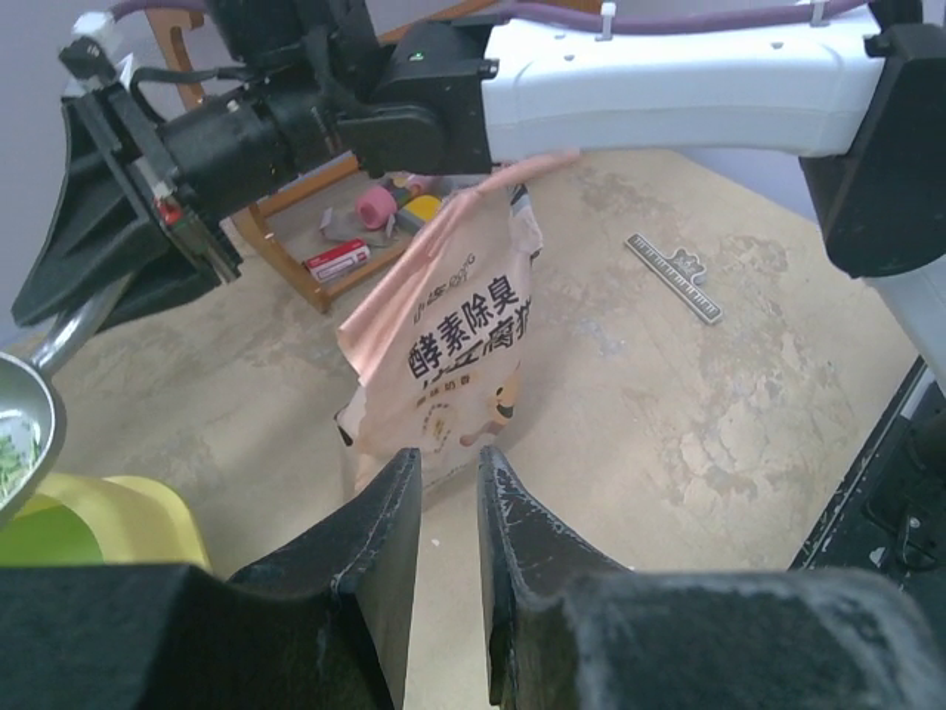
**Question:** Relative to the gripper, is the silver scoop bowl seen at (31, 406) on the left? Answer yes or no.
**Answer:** yes

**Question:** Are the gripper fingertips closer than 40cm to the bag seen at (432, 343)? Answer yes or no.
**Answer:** yes

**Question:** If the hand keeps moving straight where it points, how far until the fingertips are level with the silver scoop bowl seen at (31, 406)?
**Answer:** about 88mm

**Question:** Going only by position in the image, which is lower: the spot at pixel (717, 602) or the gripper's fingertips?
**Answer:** the spot at pixel (717, 602)

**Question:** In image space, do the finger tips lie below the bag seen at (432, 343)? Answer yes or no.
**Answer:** yes

